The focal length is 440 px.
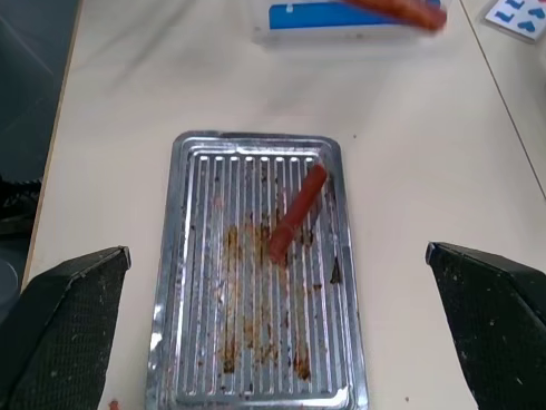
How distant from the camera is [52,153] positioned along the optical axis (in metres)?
0.36

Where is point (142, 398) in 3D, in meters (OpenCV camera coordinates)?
(-0.085, 0.125, 0.278)

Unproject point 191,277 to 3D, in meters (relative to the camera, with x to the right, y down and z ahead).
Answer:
(-0.058, 0.051, 0.307)

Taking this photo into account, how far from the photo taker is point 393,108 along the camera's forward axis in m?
0.39

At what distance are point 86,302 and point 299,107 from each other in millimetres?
337

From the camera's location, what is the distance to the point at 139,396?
0.28 metres

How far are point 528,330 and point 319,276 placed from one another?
0.791ft

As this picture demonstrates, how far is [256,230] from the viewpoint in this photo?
324 millimetres

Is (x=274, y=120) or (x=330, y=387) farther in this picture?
(x=274, y=120)

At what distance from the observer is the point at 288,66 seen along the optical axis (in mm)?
418

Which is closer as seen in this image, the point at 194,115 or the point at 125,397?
the point at 125,397

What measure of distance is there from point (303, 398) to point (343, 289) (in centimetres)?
7.6

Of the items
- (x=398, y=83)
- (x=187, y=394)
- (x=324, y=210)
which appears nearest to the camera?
(x=187, y=394)

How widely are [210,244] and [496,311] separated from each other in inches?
10.12

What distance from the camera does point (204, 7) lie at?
1.506 feet

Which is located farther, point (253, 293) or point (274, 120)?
point (274, 120)

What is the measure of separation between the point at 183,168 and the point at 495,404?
0.987ft

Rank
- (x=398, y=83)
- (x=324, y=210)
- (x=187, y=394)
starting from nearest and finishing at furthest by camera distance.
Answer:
(x=187, y=394) < (x=324, y=210) < (x=398, y=83)

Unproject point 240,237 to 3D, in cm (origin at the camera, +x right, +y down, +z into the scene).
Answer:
(-2.4, 2.4, 32.2)

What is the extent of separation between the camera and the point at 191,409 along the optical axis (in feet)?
0.87

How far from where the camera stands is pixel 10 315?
0.215ft

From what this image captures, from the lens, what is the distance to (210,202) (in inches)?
13.23
